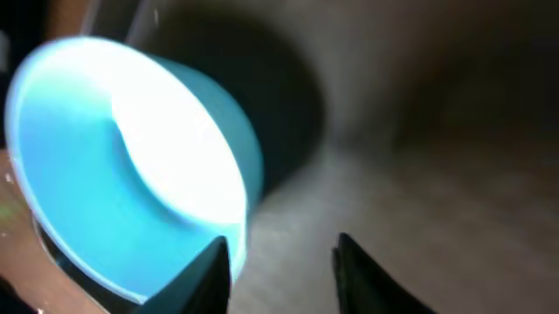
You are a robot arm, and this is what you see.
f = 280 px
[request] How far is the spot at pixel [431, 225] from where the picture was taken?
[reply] 12.9cm.
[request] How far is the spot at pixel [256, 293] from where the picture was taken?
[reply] 17.6cm.
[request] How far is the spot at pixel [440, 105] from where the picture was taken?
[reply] 11.1cm.
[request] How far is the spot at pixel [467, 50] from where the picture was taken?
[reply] 10.3cm.
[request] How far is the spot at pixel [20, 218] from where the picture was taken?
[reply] 22.7cm.
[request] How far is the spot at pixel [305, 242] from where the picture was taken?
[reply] 15.2cm.
